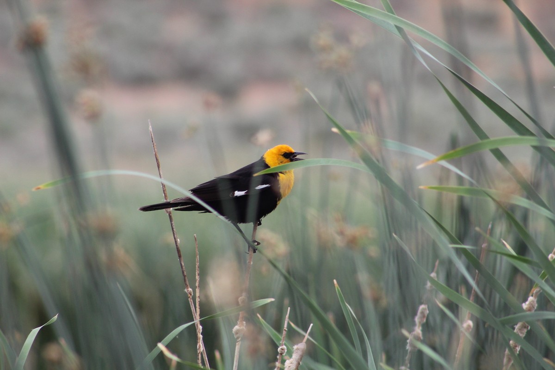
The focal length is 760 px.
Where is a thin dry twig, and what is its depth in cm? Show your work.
Location: (198, 305)
Edge pixels: (196, 234), (200, 365)
Size in the image = √((200 - 196)² + (365 - 234)²) = 131 px
Actual size ≈ 18.1 cm
Distance = focal length · actual size / size in the image = 760 · 18.1 / 131 = 105.0 cm
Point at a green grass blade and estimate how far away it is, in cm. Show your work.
Location: (137, 174)
Edge pixels: (35, 187), (235, 227)
Size in the image = √((235 - 35)² + (227 - 187)²) = 204 px
Actual size ≈ 23.8 cm
Distance = focal length · actual size / size in the image = 760 · 23.8 / 204 = 88.7 cm
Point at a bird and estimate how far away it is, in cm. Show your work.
Location: (242, 191)
Edge pixels: (138, 209), (302, 159)
Size in the image = √((302 - 138)² + (209 - 159)²) = 171 px
Actual size ≈ 24.9 cm
Distance = focal length · actual size / size in the image = 760 · 24.9 / 171 = 110.7 cm
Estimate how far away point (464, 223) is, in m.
1.373
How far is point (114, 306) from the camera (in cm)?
93.3
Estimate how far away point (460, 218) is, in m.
1.389
